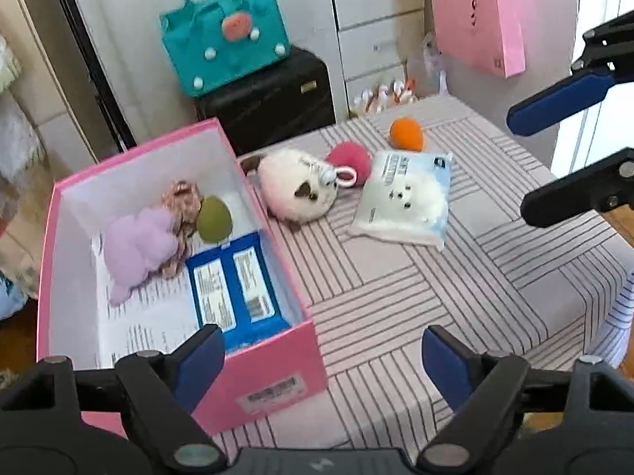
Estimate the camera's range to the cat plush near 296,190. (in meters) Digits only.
0.413
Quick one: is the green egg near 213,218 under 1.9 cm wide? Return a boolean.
false
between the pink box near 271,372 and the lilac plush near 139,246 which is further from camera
lilac plush
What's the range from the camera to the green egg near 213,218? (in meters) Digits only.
0.427
